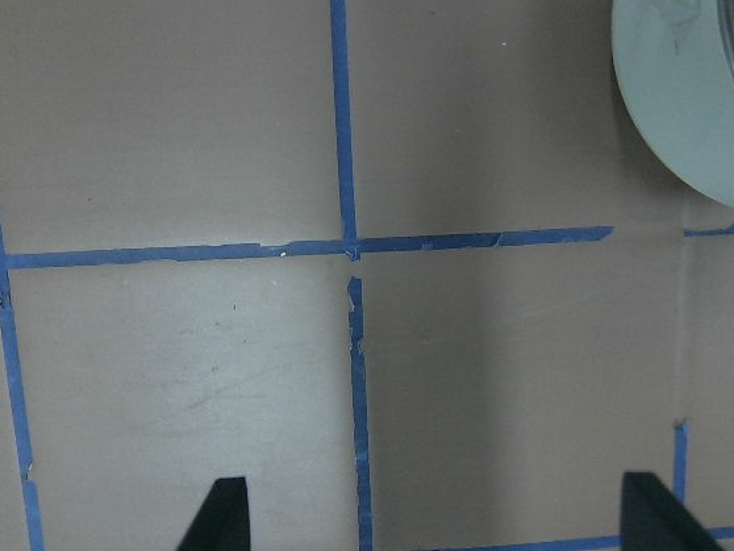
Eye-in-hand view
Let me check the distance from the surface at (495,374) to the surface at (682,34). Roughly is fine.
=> Around 247 mm
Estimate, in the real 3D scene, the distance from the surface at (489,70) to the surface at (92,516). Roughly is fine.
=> Around 425 mm
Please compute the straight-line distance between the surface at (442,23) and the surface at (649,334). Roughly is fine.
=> Around 264 mm
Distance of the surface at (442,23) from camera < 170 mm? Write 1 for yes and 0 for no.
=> 0
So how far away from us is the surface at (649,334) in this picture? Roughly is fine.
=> Around 437 mm
